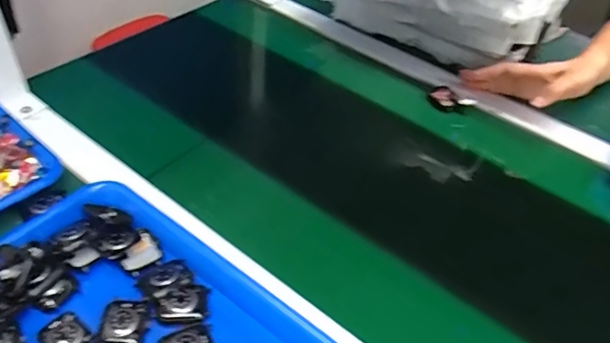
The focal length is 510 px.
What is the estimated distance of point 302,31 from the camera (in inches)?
33.24

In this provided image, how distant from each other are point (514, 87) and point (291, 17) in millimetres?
367

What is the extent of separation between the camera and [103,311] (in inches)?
16.71

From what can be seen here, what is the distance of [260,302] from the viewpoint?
448 millimetres

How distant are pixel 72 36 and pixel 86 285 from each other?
1.123m

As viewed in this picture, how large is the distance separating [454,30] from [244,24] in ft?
1.202

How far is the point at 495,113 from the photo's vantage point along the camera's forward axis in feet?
2.204

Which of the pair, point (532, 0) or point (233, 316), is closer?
point (233, 316)

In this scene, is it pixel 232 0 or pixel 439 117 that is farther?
pixel 232 0

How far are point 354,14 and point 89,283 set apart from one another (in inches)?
21.32

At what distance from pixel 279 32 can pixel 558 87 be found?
45.7 centimetres

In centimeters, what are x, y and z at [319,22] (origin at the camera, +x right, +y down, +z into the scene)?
(2.4, -24.1, 81.8)

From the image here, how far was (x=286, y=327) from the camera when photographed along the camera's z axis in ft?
1.407

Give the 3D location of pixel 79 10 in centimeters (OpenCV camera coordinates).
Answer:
(-58.0, -41.5, 130.4)

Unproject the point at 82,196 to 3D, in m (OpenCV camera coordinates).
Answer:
(-0.211, 0.024, 0.479)

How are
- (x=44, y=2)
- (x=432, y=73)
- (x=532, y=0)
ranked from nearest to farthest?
(x=532, y=0) < (x=432, y=73) < (x=44, y=2)

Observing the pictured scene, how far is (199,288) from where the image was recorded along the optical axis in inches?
17.26

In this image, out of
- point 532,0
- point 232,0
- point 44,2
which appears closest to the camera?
point 532,0

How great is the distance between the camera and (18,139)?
1.736 feet

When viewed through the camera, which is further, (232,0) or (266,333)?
(232,0)

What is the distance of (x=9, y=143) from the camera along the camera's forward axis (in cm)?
52.2

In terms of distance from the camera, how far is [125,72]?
76.8cm

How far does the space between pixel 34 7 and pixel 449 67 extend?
0.991 metres
